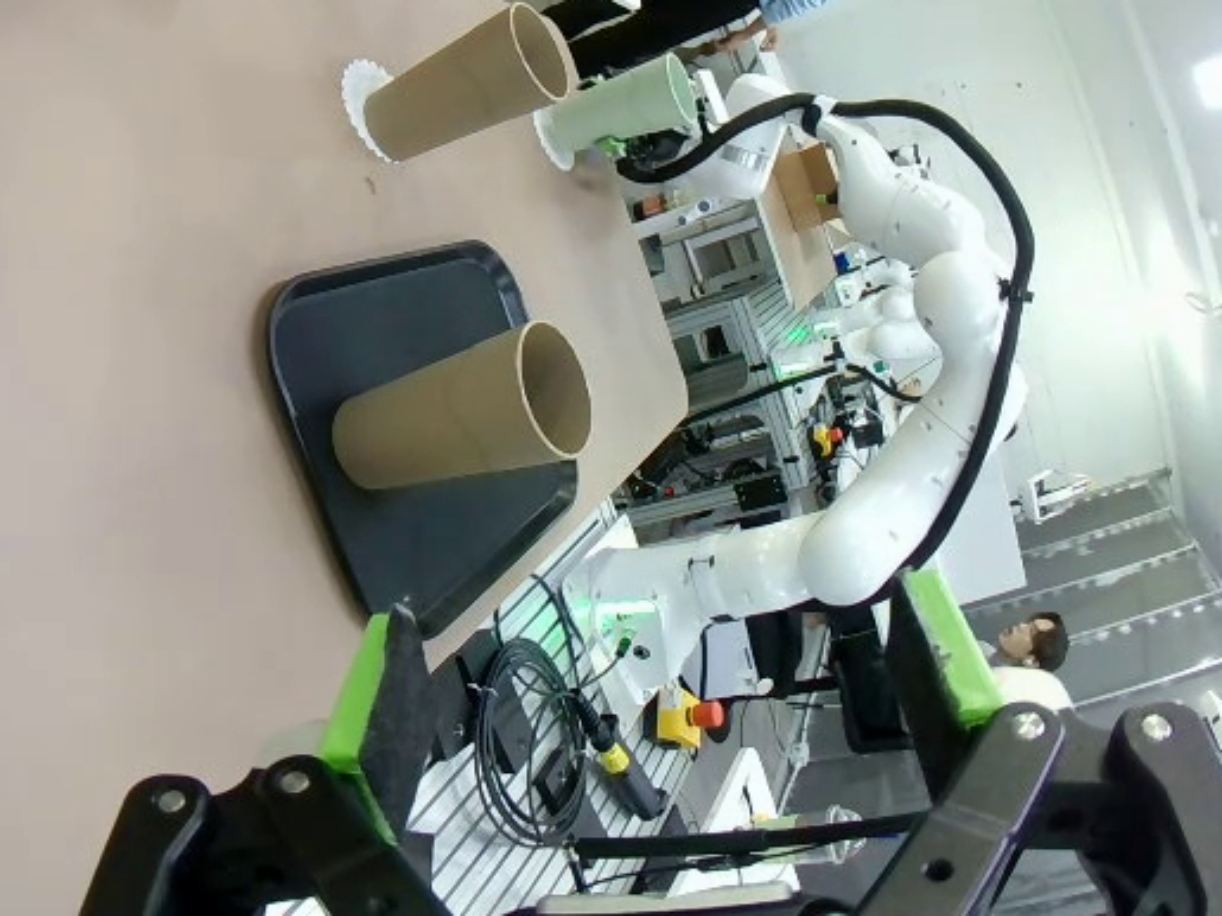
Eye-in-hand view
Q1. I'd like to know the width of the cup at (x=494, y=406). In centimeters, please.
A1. 7.1

